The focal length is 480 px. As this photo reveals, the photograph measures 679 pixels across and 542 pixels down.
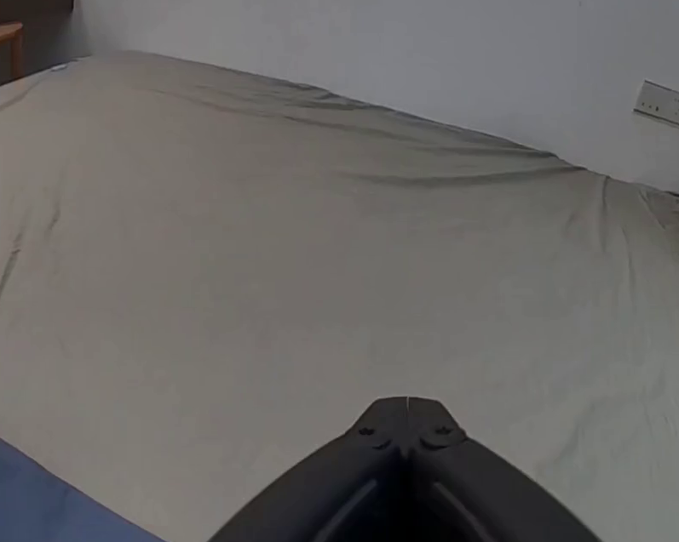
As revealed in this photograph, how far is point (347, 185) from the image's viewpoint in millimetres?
889

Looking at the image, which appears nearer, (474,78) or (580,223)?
(580,223)

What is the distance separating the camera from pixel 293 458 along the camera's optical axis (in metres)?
0.424

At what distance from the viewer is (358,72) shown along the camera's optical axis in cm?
130.5

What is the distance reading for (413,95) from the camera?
1296 millimetres

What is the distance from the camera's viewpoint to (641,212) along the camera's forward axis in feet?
3.393

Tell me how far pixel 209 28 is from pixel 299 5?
1.026ft

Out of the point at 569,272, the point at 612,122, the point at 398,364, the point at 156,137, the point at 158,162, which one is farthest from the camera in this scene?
the point at 612,122

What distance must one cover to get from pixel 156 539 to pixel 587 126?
53.30 inches

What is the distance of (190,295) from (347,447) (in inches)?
20.44

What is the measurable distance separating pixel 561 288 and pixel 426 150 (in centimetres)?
53.1

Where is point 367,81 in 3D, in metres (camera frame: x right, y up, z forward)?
(0.072, 0.542, 1.312)

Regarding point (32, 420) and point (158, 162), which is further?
point (158, 162)

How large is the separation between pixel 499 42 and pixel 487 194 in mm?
510

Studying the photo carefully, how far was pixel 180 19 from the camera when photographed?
1.362 meters

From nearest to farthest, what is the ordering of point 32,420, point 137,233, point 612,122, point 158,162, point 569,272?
point 32,420
point 137,233
point 569,272
point 158,162
point 612,122

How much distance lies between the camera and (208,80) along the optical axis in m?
1.274

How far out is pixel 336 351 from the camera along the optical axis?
0.545 meters

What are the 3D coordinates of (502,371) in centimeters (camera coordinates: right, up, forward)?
(19.0, -12.4, 55.0)

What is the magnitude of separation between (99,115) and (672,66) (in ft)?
4.845

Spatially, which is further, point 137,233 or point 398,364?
point 137,233

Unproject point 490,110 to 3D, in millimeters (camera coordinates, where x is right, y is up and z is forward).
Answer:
(419, 449, 1256)

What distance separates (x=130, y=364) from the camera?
47.8cm
